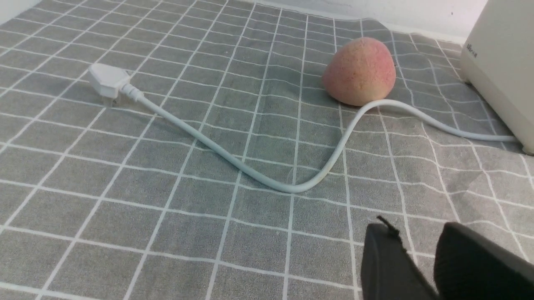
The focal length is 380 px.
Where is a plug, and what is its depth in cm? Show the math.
Pixel: (106, 79)
Opposite edges: (89, 73), (122, 86)
Size in pixels = √((122 - 89)² + (86 - 73)²) = 35 px
Real size ≈ 3.1 cm
Distance = focal length · real size / size in pixels = 380 · 3.1 / 35 = 33.7 cm
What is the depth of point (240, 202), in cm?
28.5
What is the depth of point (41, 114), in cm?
30.9
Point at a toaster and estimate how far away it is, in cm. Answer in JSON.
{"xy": [500, 63], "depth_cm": 46.2}
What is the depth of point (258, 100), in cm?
41.1
